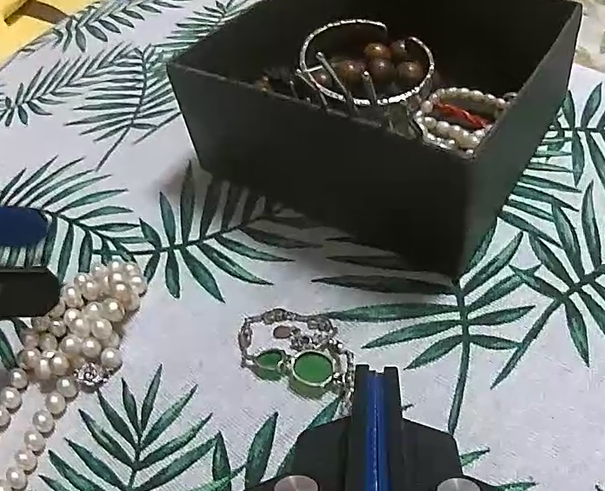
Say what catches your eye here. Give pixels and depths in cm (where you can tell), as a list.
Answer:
- pearl necklace (66, 352)
- black open box (378, 179): 16.8 cm

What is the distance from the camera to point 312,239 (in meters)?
0.203

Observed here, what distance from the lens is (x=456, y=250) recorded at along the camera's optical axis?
0.552 ft

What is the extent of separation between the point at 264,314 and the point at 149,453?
6.2cm

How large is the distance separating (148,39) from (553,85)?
27.1cm

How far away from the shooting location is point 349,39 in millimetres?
246

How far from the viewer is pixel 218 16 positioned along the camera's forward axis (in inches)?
13.71

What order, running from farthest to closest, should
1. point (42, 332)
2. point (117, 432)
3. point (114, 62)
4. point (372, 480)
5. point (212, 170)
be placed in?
point (114, 62), point (212, 170), point (42, 332), point (117, 432), point (372, 480)

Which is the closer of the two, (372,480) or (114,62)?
(372,480)

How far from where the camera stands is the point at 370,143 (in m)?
0.158

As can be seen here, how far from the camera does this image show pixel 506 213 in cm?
19.7

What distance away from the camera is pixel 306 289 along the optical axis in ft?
0.619

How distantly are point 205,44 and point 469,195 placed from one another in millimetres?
127

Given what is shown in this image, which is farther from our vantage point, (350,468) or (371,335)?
(371,335)

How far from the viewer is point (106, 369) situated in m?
0.177

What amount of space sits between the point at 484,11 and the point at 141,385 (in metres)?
0.215

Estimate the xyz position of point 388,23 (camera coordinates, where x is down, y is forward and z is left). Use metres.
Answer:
(-0.115, 0.258, -0.042)

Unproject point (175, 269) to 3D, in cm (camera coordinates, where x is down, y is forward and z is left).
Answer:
(0.9, 20.4, 4.9)
